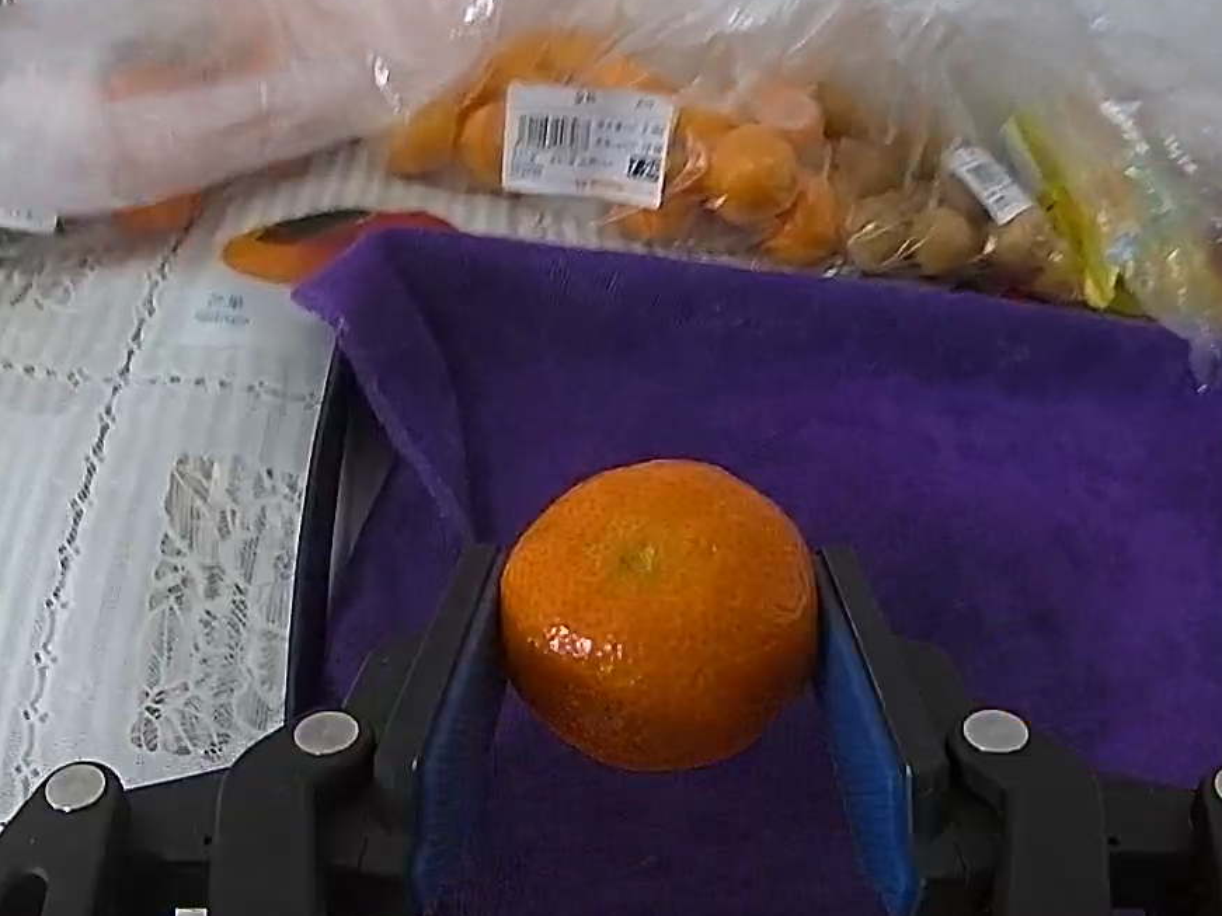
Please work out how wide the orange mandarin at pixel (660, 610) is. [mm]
39 mm

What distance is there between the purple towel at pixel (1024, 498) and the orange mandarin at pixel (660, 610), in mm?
187 mm

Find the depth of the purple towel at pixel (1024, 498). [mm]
245 mm

